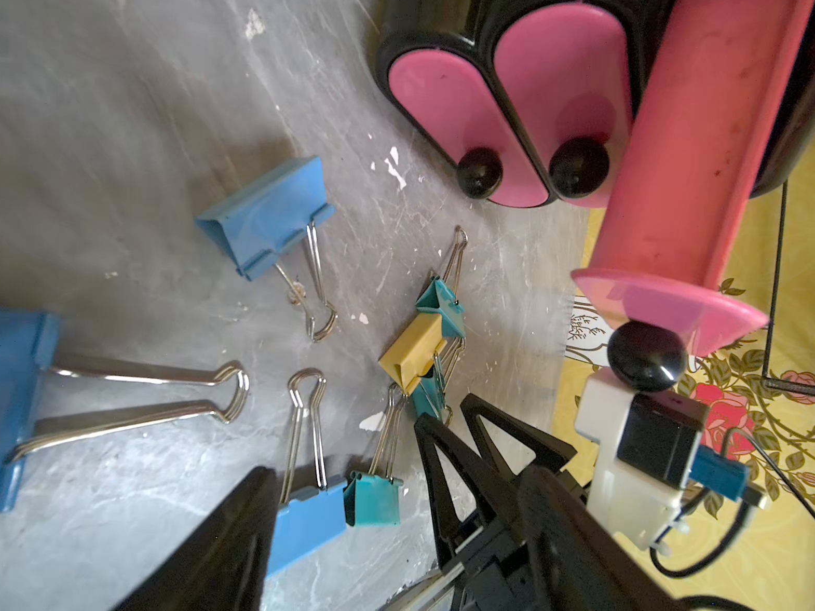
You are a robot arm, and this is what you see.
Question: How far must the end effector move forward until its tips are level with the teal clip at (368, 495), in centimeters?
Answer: 7.2 centimeters

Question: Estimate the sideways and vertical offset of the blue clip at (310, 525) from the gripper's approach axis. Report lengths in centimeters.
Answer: left: 4.0 centimeters and down: 8.2 centimeters

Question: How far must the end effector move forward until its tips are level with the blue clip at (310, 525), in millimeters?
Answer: 39 millimeters

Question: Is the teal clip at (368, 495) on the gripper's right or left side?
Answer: left

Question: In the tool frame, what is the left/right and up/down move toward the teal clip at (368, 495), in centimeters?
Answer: left: 1.5 centimeters and down: 10.8 centimeters

